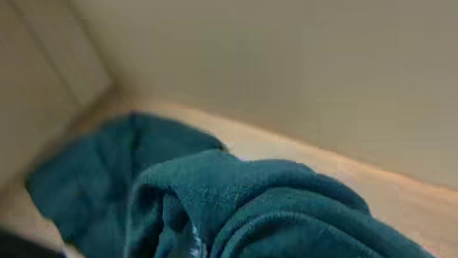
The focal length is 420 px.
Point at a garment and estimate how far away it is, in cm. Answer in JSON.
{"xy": [78, 186], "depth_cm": 72.0}
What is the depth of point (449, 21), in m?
0.46
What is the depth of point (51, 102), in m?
1.00
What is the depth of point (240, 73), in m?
0.76
